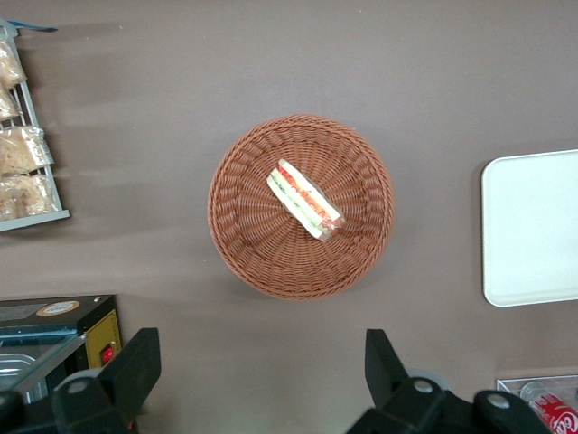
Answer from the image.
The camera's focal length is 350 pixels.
1. Which is further into the scene, the sandwich or the tray?
The tray
2. i wonder if the basket is wider than 60 cm
No
3. Teleop here, how wide is the sandwich so I can set the jaws?
About 5 cm
4. What's the camera's distance to the basket?
About 60 cm
